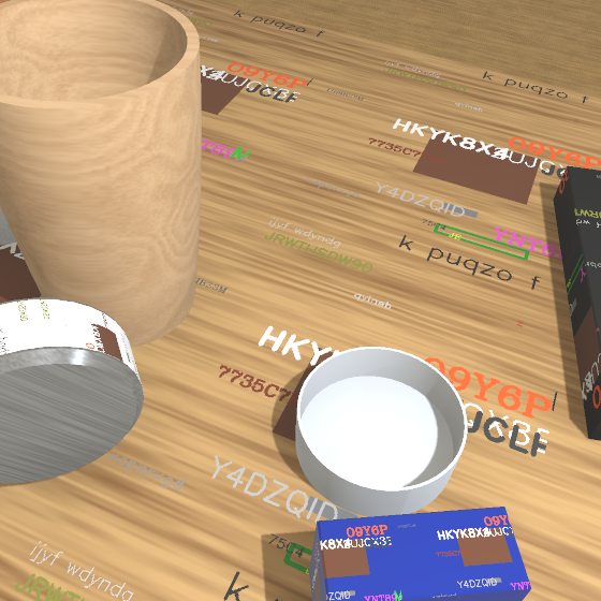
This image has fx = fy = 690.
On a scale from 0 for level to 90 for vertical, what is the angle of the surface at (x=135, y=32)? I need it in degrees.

89

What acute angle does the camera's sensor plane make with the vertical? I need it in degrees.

47

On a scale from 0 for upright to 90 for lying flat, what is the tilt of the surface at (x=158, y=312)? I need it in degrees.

6

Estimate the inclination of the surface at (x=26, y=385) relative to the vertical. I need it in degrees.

0

